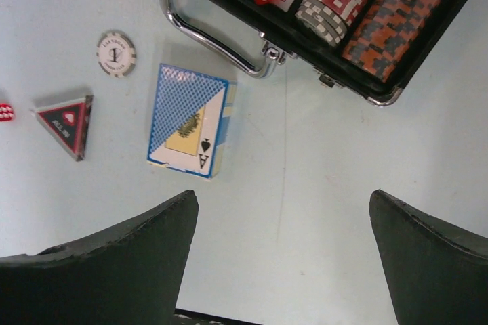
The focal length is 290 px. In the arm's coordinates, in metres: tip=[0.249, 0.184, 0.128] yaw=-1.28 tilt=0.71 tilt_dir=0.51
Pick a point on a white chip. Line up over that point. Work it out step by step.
White chip: pixel (116, 50)
Going straight down, the gripper lands at: (308, 156)
Offset right in the image: about -0.180 m
Offset up in the image: about 0.100 m
Image right, in the arm's axes = (cos(yaw), sin(yaw)) = (cos(-1.28), sin(-1.28)) = (0.287, -0.958)
Image up, in the arm's axes = (-sin(yaw), cos(yaw)) = (0.958, 0.287)
Move = offset right * image right + offset up * image up = -0.180 * (0.287, -0.958) + 0.100 * (0.958, 0.287) = (0.044, 0.201) m
Target = tip + move = (0.249, 0.184) + (0.044, 0.201) = (0.293, 0.385) m
Distance to move = sqrt(0.044^2 + 0.201^2) = 0.206 m
Lined up already (within 0.02 m)? 0.206 >= 0.02, so no
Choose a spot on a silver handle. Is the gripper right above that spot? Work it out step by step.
Silver handle: pixel (274, 55)
Going straight down, the gripper lands at: (308, 156)
Offset right in the image: about -0.023 m
Offset up in the image: about 0.084 m
Image right, in the arm's axes = (cos(yaw), sin(yaw)) = (cos(-1.28), sin(-1.28)) = (0.287, -0.958)
Image up, in the arm's axes = (-sin(yaw), cos(yaw)) = (0.958, 0.287)
Move = offset right * image right + offset up * image up = -0.023 * (0.287, -0.958) + 0.084 * (0.958, 0.287) = (0.074, 0.046) m
Target = tip + move = (0.249, 0.184) + (0.074, 0.046) = (0.323, 0.230) m
Distance to move = sqrt(0.074^2 + 0.046^2) = 0.087 m
Lined up (within 0.02 m)? 0.087 >= 0.02, so no
